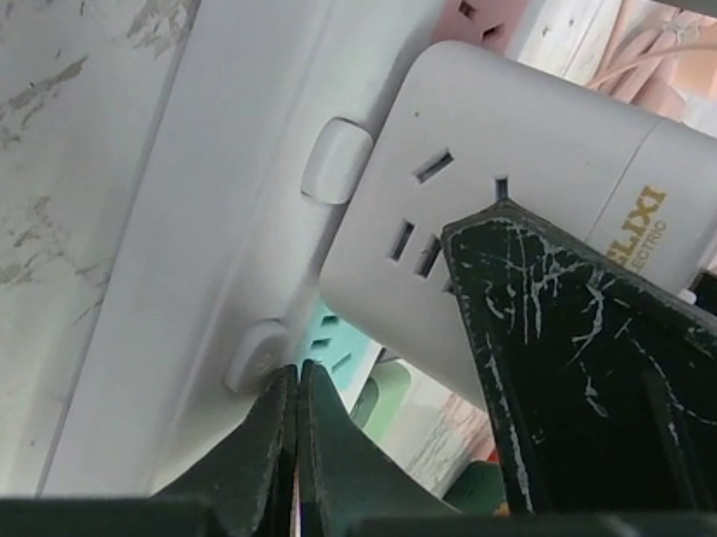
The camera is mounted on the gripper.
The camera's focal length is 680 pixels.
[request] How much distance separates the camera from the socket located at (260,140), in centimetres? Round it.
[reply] Approximately 12 cm.
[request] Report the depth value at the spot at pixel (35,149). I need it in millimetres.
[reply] Approximately 109 mm.
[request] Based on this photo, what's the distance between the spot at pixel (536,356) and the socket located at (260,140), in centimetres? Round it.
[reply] Approximately 6 cm.
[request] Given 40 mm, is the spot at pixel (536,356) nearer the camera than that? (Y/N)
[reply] N.
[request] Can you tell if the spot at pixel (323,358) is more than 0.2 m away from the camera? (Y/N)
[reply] N.
